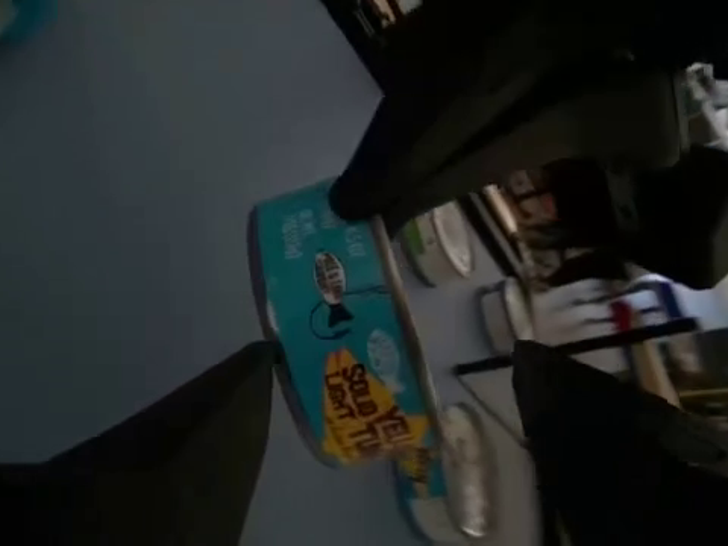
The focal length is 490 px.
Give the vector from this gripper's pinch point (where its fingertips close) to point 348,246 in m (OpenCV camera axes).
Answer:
(-0.010, -0.026, 0.006)

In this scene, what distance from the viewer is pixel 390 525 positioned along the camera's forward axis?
277mm

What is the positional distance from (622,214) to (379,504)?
0.198 m

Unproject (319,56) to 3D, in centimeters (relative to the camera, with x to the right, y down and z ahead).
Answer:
(-3.5, -16.6, 37.6)

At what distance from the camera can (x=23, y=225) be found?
15.4 centimetres

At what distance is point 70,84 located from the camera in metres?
0.184

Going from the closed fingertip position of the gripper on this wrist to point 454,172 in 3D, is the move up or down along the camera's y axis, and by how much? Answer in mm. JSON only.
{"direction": "up", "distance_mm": 43}

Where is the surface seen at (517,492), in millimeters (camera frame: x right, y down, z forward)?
(147, 210, 472)

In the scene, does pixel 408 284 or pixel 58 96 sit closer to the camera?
pixel 58 96

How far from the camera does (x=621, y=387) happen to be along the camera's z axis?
0.081 meters

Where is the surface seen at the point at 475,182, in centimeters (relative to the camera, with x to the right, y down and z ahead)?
(2.7, -2.2, 12.1)

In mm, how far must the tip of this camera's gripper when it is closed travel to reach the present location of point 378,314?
11

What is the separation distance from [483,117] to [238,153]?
17.6cm

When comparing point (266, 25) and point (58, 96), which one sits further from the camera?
point (266, 25)

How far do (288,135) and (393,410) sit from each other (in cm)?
23.4

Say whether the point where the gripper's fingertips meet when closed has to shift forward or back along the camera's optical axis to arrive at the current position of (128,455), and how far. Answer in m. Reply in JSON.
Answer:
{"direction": "back", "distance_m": 0.052}

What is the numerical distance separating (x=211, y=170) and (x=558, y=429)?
202 millimetres

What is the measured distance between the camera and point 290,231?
4.74 inches

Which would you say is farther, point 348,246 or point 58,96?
point 58,96

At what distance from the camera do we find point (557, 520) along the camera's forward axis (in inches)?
19.69

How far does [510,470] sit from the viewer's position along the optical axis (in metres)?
0.468

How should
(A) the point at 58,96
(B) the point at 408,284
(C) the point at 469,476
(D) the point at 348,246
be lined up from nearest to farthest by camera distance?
(D) the point at 348,246
(A) the point at 58,96
(C) the point at 469,476
(B) the point at 408,284

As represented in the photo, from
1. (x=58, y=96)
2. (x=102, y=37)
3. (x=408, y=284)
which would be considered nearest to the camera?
(x=58, y=96)

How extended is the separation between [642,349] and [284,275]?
325mm

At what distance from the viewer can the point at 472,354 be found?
47.3 centimetres

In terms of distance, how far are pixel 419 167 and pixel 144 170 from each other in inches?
5.45

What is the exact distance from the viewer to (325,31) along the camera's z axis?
40.2 cm
